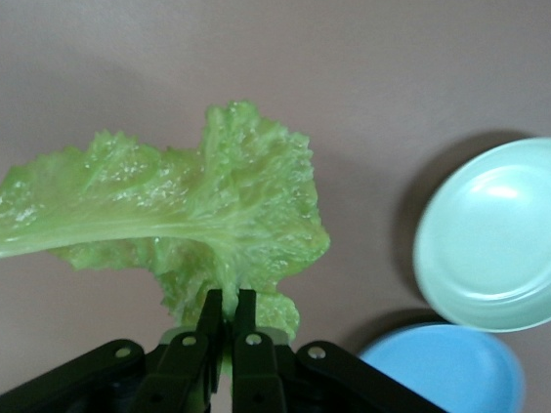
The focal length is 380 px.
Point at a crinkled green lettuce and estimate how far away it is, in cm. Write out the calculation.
Pixel: (222, 213)
Opposite edges: (26, 165), (329, 242)
Span in pixels = √((329 - 26)² + (242 - 165)²) = 313 px
Real span ≈ 11.9 cm
Distance from the camera = focal length · real span / span in pixels = 380 · 11.9 / 313 = 14.4 cm
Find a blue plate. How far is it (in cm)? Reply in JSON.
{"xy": [460, 368], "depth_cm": 41.3}
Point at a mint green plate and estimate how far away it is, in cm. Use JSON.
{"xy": [488, 246], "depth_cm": 37.6}
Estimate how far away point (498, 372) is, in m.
0.409
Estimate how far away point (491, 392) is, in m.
0.418
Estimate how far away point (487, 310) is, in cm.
38.6
